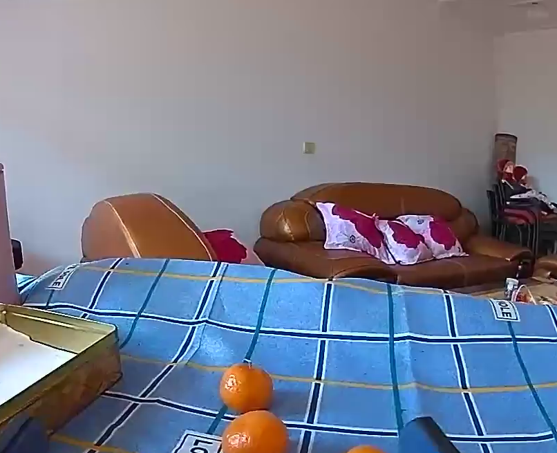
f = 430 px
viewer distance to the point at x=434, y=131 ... 3.73 meters
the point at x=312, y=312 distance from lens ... 0.49 meters
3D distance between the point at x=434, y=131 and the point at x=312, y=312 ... 3.68 meters
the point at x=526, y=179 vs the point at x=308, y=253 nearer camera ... the point at x=308, y=253
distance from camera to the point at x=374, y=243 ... 2.60 meters
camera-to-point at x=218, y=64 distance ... 2.73 meters
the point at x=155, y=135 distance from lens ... 2.59 meters
